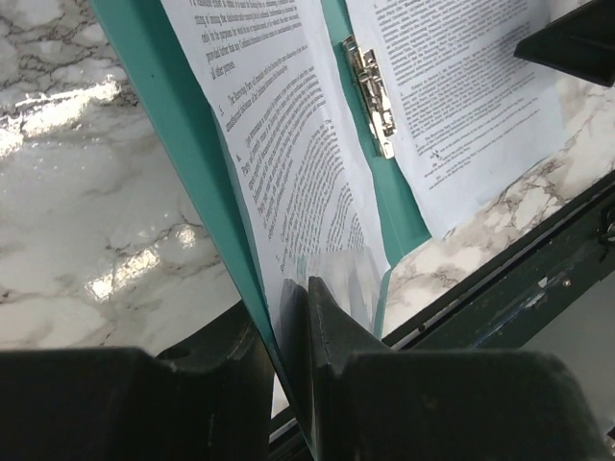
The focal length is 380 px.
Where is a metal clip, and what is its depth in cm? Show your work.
Position in the image: (363, 64)
Edge pixels: (357, 44), (393, 156)
Size in pixels = √((393 - 357)² + (156 - 44)²) = 118 px
Real size ≈ 9.3 cm
Distance = focal length · real size / size in pixels = 380 · 9.3 / 118 = 29.9 cm
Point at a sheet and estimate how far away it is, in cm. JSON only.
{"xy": [477, 112], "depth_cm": 35.4}
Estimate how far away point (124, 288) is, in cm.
26.7
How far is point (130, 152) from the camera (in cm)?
24.4
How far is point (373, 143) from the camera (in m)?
0.316
